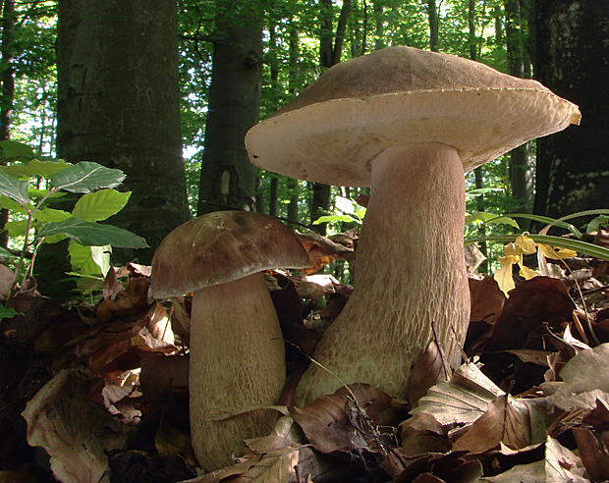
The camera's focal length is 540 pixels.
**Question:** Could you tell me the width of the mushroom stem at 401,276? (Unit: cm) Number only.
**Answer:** 6.4

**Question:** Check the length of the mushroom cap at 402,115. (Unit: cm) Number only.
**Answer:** 16.9

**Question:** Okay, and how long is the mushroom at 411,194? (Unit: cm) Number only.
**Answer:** 17.9

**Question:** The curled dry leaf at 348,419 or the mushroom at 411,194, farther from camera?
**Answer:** mushroom

